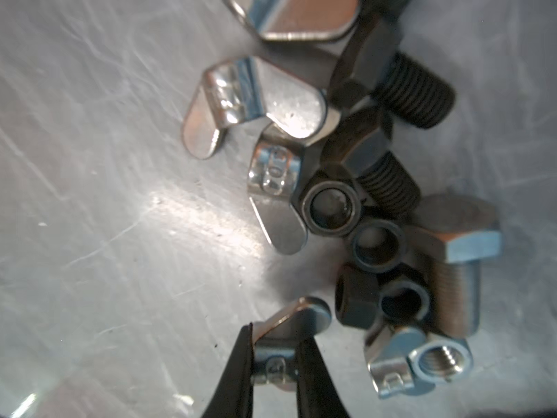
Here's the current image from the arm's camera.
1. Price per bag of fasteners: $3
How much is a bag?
$3
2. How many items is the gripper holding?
One
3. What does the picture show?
A gripper holds a shiny metal piece above a scratched grey surface, beside a pile of assorted nuts and bolts.
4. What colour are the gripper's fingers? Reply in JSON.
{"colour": "black"}
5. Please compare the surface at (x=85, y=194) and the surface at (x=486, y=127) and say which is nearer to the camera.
the surface at (x=486, y=127)
